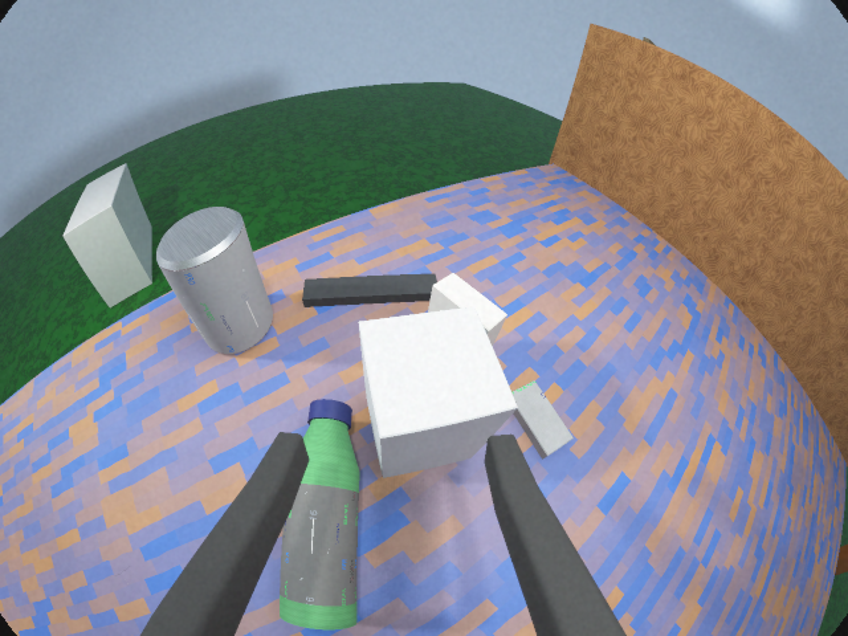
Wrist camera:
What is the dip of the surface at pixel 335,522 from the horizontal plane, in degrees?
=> 33
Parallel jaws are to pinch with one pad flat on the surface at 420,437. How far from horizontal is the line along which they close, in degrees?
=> 0
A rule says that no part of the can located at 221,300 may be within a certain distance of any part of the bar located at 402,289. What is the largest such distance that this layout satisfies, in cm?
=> 3.1
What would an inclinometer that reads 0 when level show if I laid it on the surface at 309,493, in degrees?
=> 9
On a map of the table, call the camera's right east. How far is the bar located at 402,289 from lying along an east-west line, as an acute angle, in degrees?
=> 9
